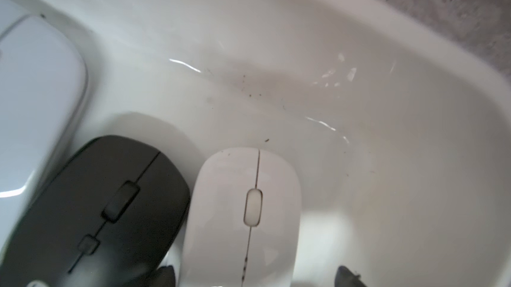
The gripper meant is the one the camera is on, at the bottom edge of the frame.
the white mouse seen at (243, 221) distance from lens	9cm
